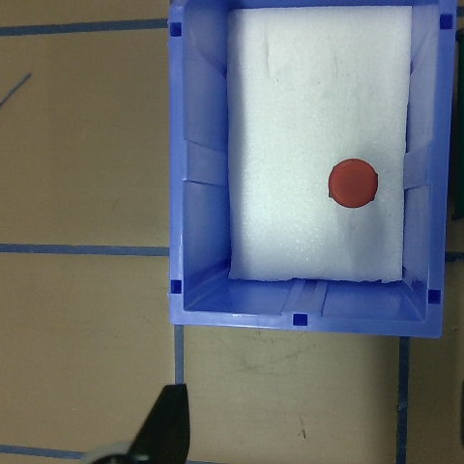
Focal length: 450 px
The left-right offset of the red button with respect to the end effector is 4 cm right.
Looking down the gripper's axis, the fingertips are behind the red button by 19 cm.
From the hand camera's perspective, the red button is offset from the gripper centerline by 8 cm up.
